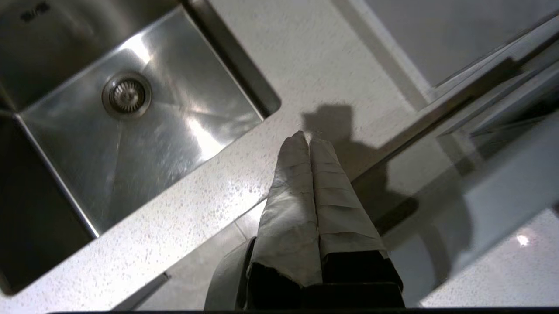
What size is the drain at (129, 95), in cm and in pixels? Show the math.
Real size ≈ 11.6 cm
Edges: (101, 98), (151, 93)
Apparent size = √((151 − 101)² + (98 − 93)²) = 50 px
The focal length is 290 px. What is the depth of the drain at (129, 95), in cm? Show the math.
Distance = focal length × real size / apparent size = 290 × 11.6 / 50 = 67.3 cm
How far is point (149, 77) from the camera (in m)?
0.640
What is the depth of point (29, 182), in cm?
59.4
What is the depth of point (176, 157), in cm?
62.8
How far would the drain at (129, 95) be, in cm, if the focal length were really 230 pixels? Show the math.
Distance = focal length × real size / apparent size = 230 × 11.6 / 50 = 53.4 cm
